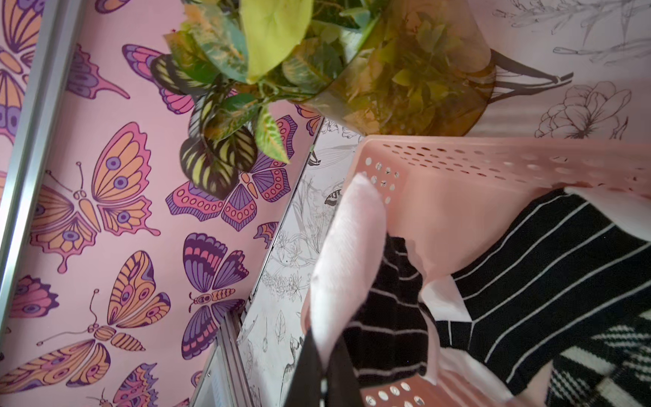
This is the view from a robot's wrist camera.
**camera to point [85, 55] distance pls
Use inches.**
13.9

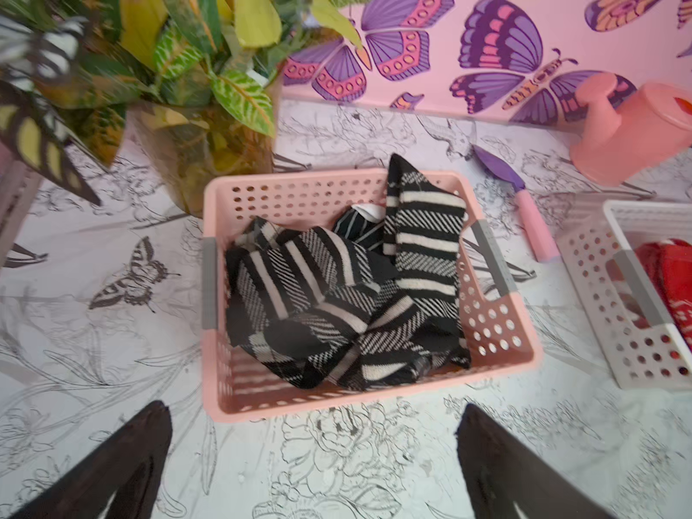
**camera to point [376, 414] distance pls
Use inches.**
12.0

